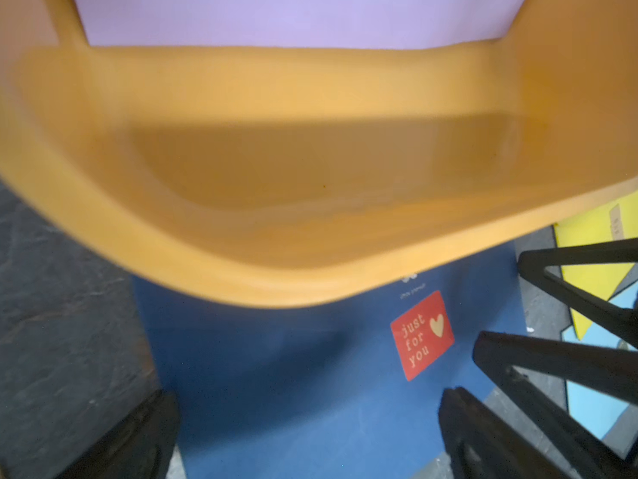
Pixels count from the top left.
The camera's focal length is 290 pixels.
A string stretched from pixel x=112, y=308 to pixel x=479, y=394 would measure 20 centimetres.
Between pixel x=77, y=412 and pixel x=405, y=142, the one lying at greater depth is pixel x=405, y=142.
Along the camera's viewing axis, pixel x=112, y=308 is 9 centimetres out.
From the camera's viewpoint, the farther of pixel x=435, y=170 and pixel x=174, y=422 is pixel x=435, y=170.
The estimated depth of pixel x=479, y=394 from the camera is 18 centimetres.
